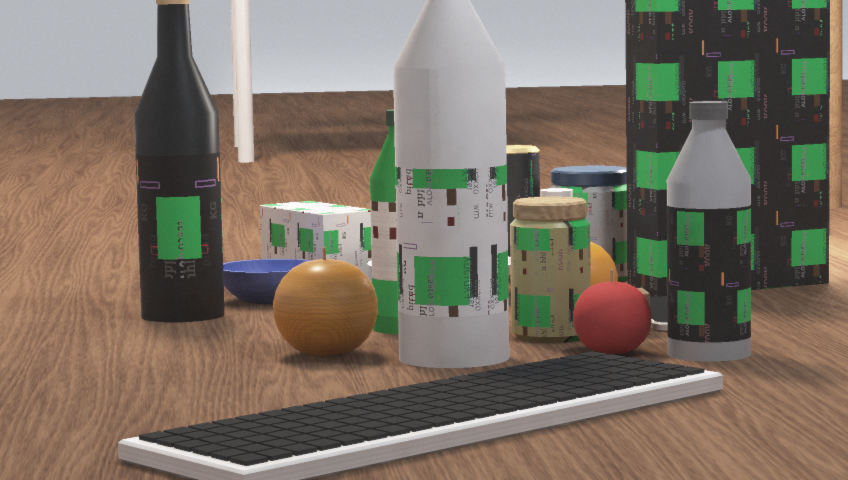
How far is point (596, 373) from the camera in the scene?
4.978 ft

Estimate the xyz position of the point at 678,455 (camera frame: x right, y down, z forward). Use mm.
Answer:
(159, 135, 1324)

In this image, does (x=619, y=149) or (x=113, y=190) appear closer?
(x=113, y=190)

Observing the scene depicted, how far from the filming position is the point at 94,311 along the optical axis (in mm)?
1980

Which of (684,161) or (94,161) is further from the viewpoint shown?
(94,161)

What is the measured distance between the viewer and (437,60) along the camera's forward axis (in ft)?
5.324

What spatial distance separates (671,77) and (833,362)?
1.403 feet

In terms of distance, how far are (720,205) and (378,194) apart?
1.042 ft

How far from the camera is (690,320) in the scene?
165.6 centimetres

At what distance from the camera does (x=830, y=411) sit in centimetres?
145.2

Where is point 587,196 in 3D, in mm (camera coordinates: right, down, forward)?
(161, -43, 2087)

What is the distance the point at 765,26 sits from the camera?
2016 mm

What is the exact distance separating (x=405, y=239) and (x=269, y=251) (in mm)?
513

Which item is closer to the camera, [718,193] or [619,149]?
[718,193]

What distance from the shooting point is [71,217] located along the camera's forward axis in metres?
2.837

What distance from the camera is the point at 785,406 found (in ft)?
4.828

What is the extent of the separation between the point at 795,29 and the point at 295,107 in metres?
3.552
